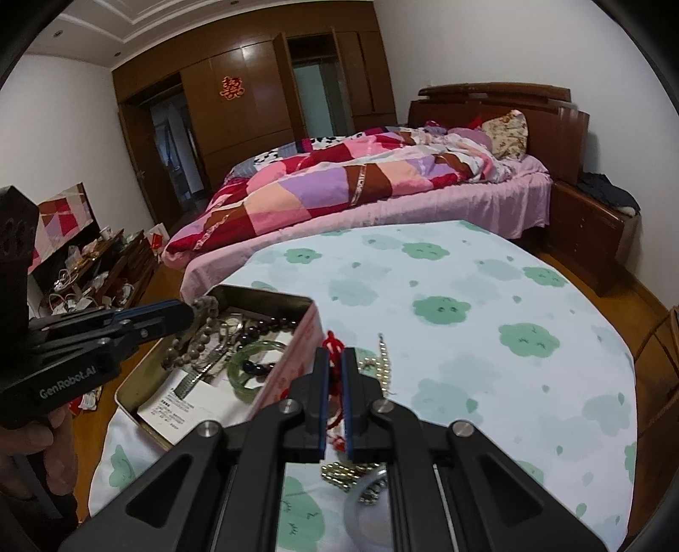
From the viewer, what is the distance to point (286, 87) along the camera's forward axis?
240.8 centimetres

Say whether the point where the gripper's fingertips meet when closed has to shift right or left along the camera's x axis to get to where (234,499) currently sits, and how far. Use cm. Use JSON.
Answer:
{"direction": "left", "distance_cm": 2.3}

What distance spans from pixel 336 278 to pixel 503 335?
0.740 feet

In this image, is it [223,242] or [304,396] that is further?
[223,242]

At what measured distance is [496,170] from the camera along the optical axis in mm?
996

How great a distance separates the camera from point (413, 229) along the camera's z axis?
16.32 inches

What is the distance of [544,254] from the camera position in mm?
1169

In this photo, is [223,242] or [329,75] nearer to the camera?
[223,242]

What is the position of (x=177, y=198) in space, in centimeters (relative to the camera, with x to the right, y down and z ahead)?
(-252.2, -149.4, 351.2)

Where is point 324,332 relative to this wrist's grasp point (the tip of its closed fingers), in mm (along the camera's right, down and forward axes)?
(-9, 11, 158)

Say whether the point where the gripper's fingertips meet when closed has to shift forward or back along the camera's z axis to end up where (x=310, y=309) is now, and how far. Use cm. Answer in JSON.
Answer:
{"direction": "forward", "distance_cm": 12.2}

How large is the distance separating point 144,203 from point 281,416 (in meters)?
3.645

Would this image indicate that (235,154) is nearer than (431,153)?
No

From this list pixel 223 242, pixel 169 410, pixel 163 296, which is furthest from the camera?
pixel 163 296

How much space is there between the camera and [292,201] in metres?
0.904

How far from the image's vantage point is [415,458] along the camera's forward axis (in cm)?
5.6

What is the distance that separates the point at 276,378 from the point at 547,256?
1.664 metres

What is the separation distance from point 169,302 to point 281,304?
15.1 centimetres

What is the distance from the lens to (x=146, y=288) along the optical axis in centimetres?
177.6

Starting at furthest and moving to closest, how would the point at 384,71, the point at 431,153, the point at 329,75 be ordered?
the point at 329,75 > the point at 384,71 > the point at 431,153

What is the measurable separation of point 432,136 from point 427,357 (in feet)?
5.507

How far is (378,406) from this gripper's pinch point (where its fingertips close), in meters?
0.053

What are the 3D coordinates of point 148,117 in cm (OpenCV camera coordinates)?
(-275.5, -258.7, 251.9)

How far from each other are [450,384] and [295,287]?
237 mm

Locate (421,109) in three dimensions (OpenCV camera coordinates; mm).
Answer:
(934, -1882, 2118)

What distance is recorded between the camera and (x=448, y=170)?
103.1 cm

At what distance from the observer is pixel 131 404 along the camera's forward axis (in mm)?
194
